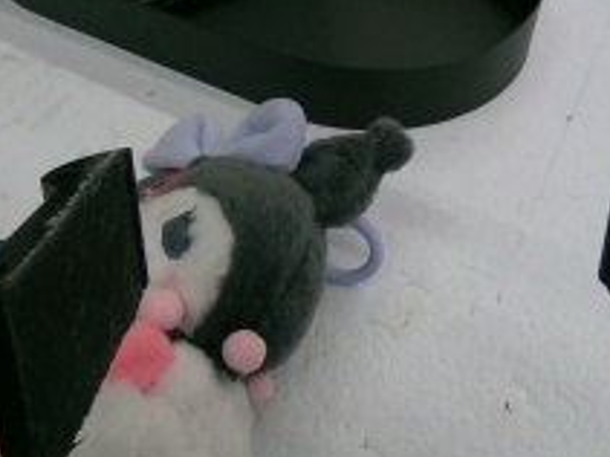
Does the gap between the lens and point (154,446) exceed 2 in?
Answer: Yes.
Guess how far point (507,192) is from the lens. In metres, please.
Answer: Its depth is about 0.227 m.
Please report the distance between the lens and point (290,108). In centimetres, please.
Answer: About 17.6 cm from the camera.
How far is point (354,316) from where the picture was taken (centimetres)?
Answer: I'd say 19.5 cm.
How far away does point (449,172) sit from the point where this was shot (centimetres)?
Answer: It's 23.4 cm away.
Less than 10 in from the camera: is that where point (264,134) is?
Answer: Yes.
